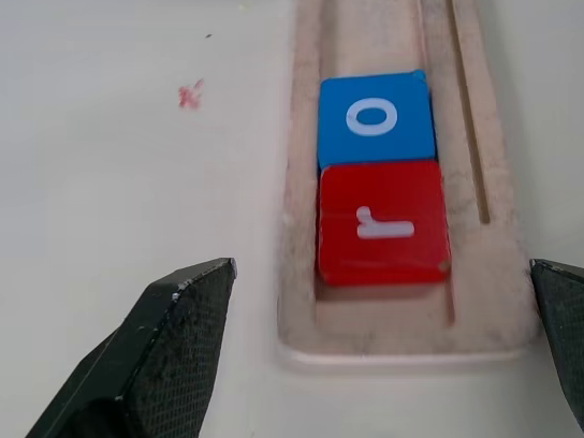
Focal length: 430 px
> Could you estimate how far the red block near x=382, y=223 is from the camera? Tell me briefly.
Estimated at 10.3 cm.
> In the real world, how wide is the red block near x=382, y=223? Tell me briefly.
About 3.0 cm, judging by the image.
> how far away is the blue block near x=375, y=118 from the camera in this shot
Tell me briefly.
11.7 cm from the camera.
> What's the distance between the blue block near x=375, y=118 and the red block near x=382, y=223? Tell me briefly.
roughly 3.3 cm
